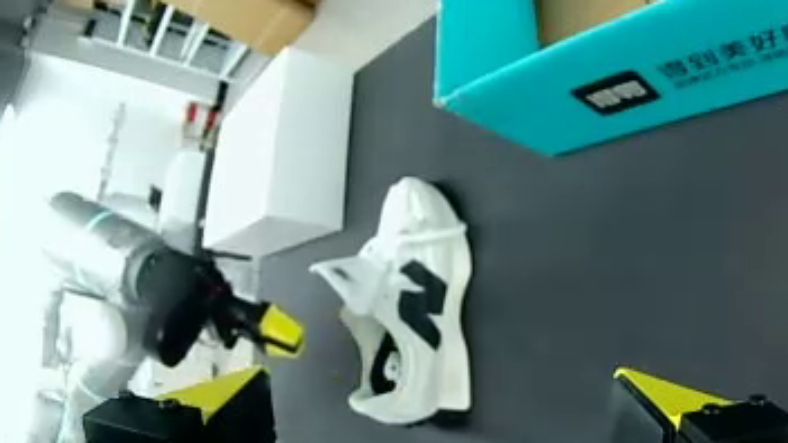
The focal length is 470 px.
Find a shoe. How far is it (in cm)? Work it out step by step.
Location: (404, 287)
Edges: (381, 212), (422, 418)
Apparent span = sqrt((422 - 381)^2 + (418 - 212)^2) = 210 px
Actual span: about 24.0 cm
Distance from the camera = focal length * actual span / apparent span = 470 * 24.0 / 210 = 53.7 cm
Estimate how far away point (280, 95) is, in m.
0.730
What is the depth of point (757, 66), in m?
0.277
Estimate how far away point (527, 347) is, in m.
0.454
